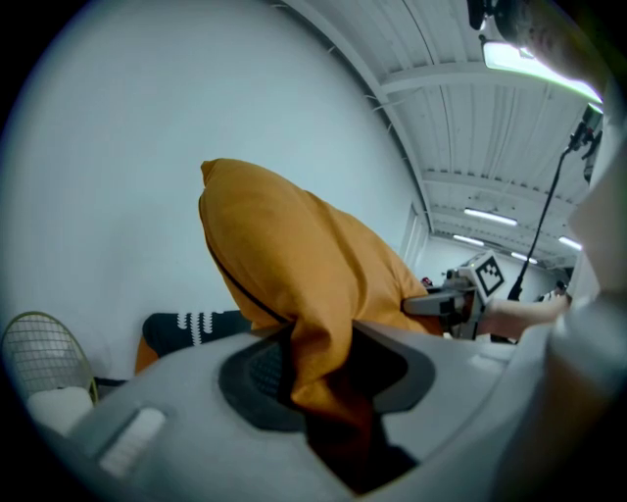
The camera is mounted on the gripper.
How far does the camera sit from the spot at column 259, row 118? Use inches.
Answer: 27.1 inches
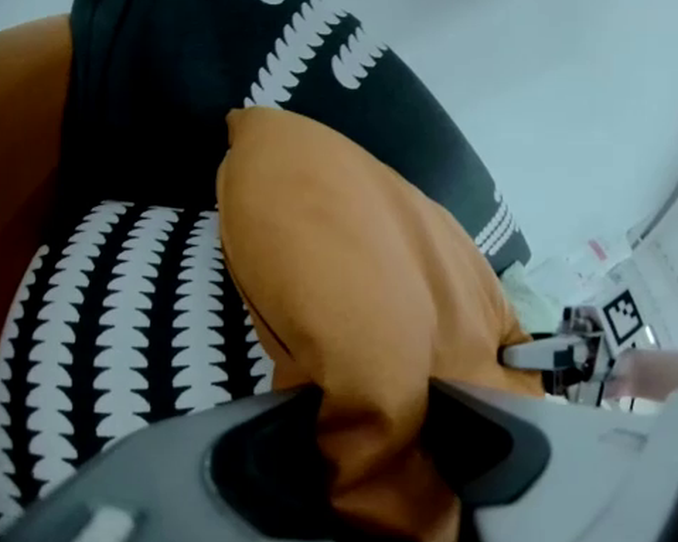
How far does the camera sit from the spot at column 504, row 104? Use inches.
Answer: 13.4 inches
